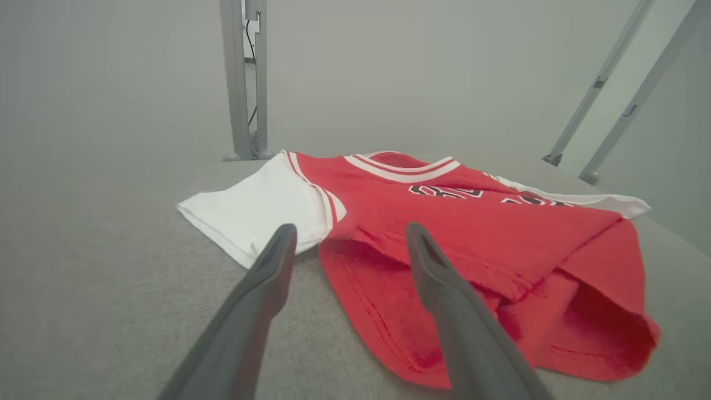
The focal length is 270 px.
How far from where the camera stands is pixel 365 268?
18.0 cm

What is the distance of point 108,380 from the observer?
118 millimetres

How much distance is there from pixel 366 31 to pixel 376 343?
573 mm

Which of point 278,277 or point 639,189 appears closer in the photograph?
point 278,277

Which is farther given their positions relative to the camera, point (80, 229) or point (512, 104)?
point (512, 104)

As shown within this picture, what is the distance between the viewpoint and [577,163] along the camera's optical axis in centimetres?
93.0

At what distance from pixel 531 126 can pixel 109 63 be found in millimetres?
1063

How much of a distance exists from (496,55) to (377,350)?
0.773 meters

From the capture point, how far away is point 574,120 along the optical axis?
2.944 ft

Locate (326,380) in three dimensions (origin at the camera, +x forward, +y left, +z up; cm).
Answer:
(13.8, 1.6, -8.7)

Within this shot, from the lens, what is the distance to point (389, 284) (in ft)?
0.565

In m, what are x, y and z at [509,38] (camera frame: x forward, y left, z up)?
(0.649, -0.370, 0.426)

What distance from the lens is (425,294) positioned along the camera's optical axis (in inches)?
3.30

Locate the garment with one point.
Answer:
(444,233)

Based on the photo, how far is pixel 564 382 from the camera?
0.164 m

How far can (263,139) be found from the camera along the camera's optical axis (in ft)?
1.918

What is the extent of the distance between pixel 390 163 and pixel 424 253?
0.225 meters
